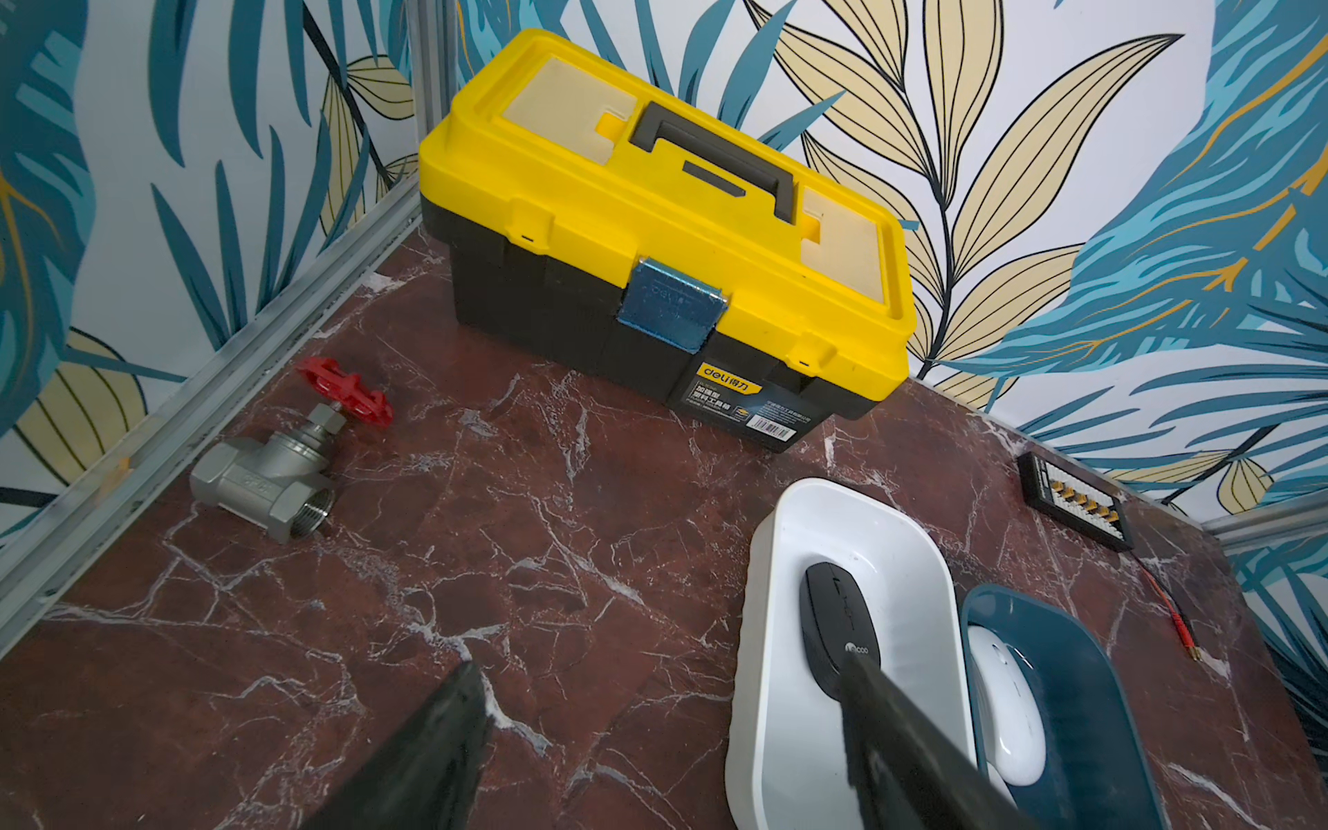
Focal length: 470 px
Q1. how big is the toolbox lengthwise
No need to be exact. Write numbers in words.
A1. three hundred forty-six millimetres

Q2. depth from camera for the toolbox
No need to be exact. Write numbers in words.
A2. three hundred one millimetres

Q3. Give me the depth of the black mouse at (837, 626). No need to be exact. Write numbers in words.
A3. three hundred sixty-eight millimetres

